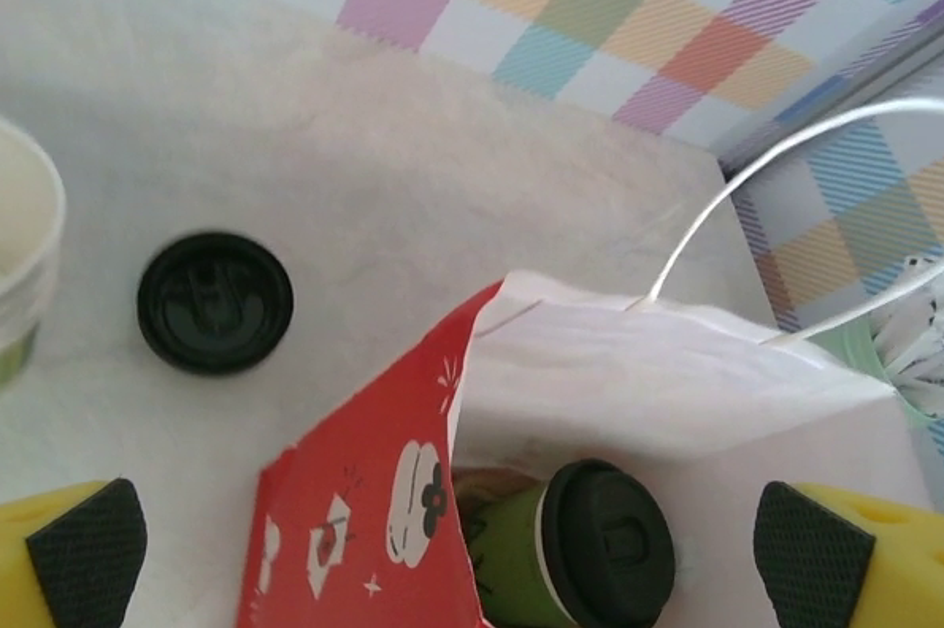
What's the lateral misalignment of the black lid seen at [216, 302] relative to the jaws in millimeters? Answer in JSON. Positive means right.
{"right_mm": -143}

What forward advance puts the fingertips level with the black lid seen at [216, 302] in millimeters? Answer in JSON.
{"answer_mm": 278}

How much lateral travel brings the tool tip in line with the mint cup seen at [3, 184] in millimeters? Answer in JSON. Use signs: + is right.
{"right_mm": -179}

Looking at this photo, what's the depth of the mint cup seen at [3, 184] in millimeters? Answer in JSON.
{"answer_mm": 250}

